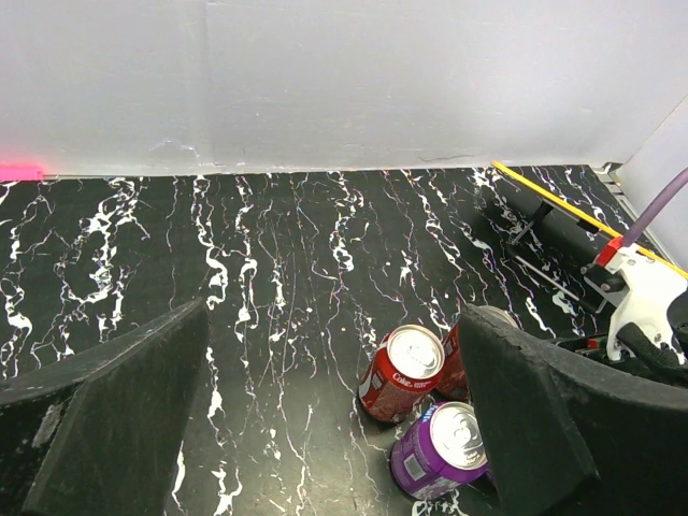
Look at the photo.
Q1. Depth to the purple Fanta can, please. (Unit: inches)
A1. 12.9 inches

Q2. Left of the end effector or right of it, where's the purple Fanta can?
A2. Right

